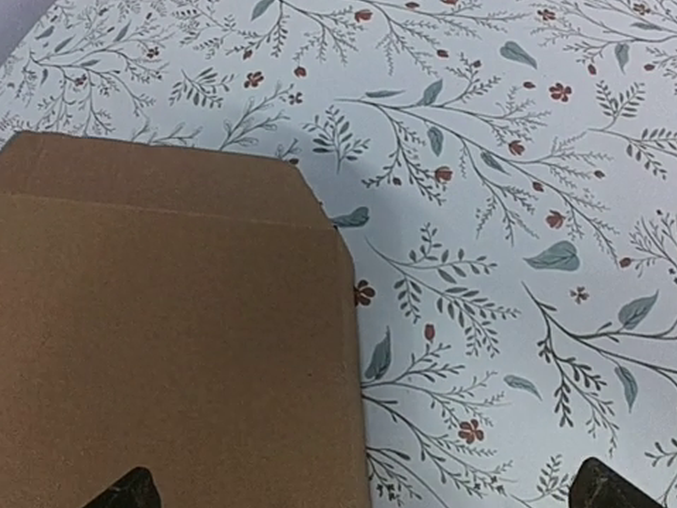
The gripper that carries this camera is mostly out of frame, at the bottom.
How much farther forward along the tool axis is the cardboard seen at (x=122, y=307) than the fingertips, in centimetres? Use a full sentence.

Moving straight along its axis, the tool tip reaches the level of the cardboard after 9 centimeters.

The cardboard, relative to the gripper: left side or right side? Use a full sentence.

The side of the gripper that the cardboard is on is the left.

